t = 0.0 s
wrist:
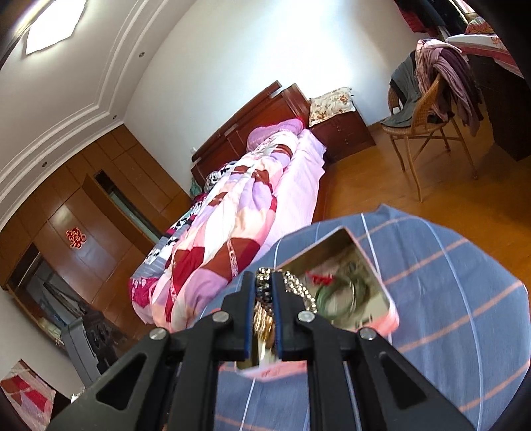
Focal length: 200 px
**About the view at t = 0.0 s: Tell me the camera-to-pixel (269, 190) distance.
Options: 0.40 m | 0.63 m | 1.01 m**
1.01 m

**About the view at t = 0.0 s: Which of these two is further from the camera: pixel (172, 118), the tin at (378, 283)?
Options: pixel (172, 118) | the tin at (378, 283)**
pixel (172, 118)

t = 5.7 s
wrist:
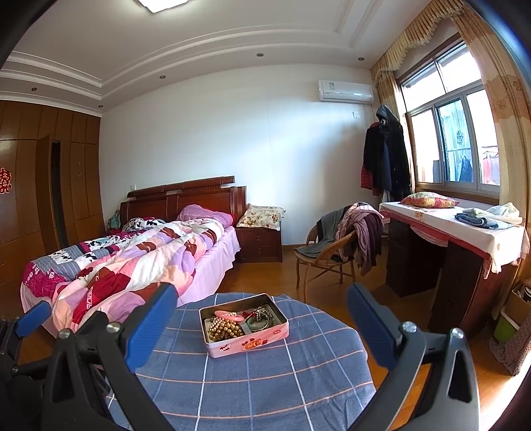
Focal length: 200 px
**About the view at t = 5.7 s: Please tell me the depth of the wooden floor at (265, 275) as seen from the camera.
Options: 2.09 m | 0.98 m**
2.09 m

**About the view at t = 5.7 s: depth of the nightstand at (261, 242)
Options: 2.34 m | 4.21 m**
2.34 m

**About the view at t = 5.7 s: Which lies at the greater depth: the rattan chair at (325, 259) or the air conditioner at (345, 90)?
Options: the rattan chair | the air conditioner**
the air conditioner

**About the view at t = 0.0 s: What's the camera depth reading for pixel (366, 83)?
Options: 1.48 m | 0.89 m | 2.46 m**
1.48 m

